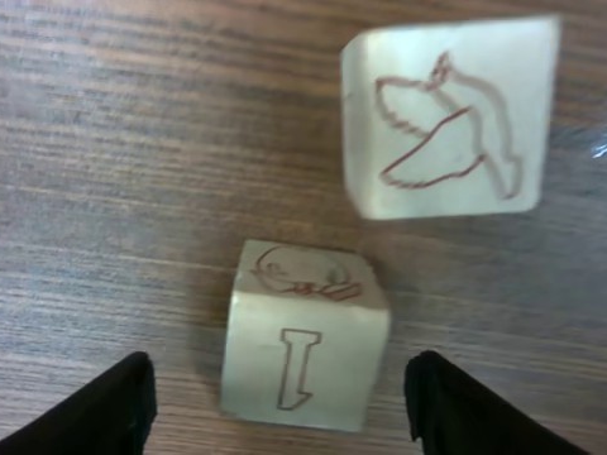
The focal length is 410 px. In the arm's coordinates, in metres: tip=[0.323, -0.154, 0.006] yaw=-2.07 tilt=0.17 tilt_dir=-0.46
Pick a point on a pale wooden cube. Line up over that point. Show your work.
Pale wooden cube: pixel (448, 82)
Going straight down, the gripper lands at: (283, 373)
Error right in the picture ≈ 0.025 m
Error up in the picture ≈ 0.064 m
Picture right, in the arm's axes = (cos(yaw), sin(yaw)) = (cos(-2.07), sin(-2.07)) = (-0.479, -0.878)
Picture up, in the arm's axes = (-sin(yaw), cos(yaw)) = (0.878, -0.479)
Move = error right × picture right + error up × picture up = 0.025 × (-0.479, -0.878) + 0.064 × (0.878, -0.479) = (0.044, -0.053) m
Target = tip + move = (0.323, -0.154) + (0.044, -0.053) = (0.367, -0.207) m
Length of the move = √(0.044² + (-0.053)²) = 0.069 m
Already lined up (within 0.02 m)? 0.069 ≥ 0.02, so no
